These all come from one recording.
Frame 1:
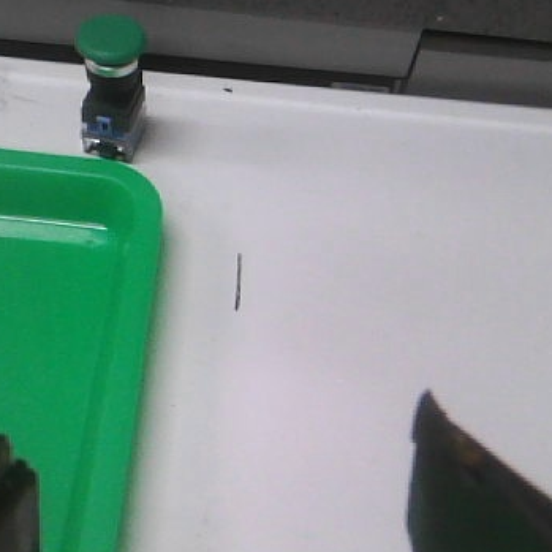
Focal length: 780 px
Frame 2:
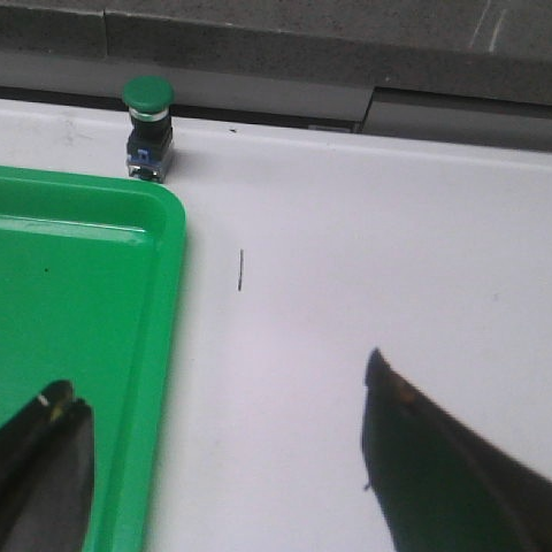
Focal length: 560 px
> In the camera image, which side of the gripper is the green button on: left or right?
Left.
